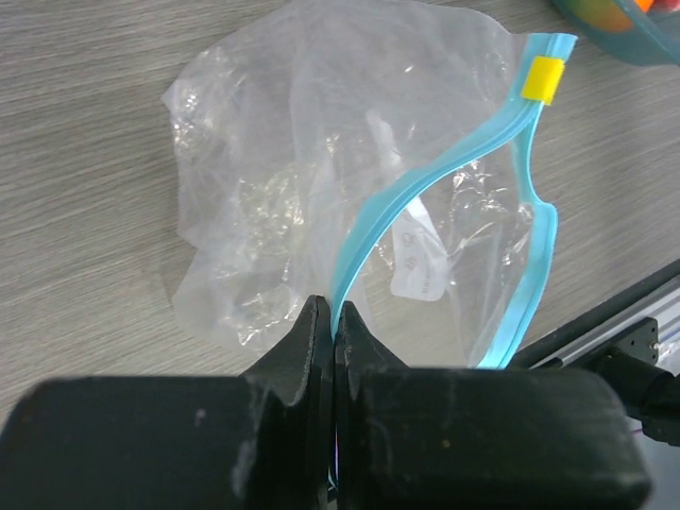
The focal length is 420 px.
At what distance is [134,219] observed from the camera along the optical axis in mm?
264

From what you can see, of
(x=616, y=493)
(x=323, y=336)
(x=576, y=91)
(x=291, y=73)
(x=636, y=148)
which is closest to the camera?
(x=616, y=493)

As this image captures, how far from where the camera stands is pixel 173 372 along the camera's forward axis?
0.29 m

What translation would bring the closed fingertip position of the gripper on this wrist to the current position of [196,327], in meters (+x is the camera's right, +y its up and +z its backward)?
(-0.099, -0.031, -0.143)

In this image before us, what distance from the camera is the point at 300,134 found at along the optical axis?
29.2 cm

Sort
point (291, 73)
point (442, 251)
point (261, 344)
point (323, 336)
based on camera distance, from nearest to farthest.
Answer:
point (323, 336), point (291, 73), point (261, 344), point (442, 251)

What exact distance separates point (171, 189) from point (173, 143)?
0.03 metres

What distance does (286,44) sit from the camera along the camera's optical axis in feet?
0.92

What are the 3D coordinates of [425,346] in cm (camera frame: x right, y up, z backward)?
(7.7, -8.1, -38.0)

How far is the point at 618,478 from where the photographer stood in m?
0.03

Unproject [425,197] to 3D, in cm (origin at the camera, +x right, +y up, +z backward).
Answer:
(6.8, 4.9, -33.9)

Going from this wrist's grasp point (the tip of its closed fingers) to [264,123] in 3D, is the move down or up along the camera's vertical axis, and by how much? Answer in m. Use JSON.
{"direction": "up", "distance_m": 0.109}

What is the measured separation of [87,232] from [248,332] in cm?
12.3

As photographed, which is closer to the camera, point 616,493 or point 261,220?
point 616,493

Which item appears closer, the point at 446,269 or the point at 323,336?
the point at 323,336

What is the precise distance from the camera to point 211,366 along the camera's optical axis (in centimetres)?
30.3

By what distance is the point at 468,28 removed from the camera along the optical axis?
327 millimetres

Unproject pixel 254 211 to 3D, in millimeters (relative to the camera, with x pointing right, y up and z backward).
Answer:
(-60, 31, -290)

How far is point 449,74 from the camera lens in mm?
328

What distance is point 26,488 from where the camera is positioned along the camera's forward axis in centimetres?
2.9

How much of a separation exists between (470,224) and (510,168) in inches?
2.46

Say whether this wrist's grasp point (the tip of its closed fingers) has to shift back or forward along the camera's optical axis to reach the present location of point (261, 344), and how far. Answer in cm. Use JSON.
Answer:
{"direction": "forward", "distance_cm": 16.1}

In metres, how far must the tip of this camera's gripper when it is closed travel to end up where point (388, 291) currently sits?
0.20

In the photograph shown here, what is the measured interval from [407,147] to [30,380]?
11.90 inches

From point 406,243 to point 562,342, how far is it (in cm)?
25.8

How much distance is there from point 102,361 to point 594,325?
496 millimetres

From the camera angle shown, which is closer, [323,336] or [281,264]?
[323,336]
